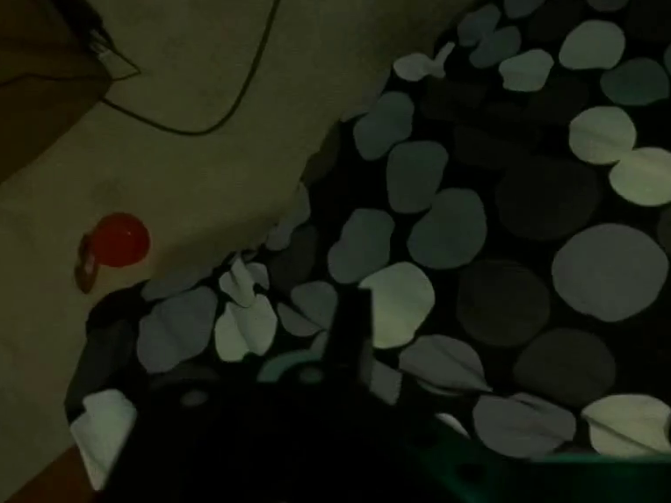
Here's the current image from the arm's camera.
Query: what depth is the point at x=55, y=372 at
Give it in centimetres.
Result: 167.6 cm
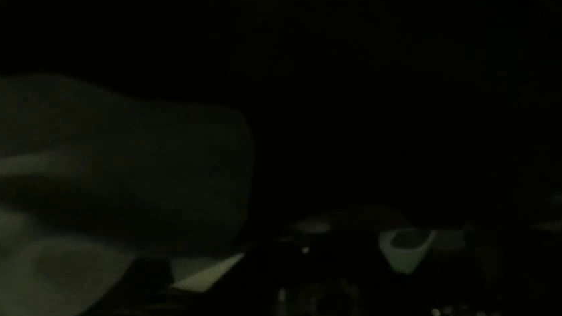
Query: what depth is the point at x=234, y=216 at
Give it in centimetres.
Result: 12.1 cm
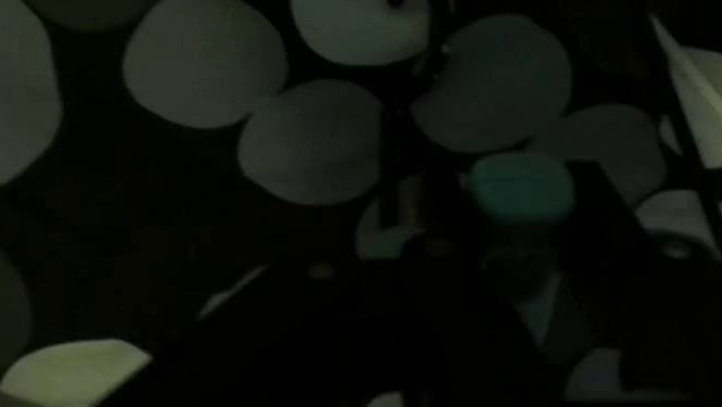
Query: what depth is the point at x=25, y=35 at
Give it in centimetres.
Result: 28.0 cm
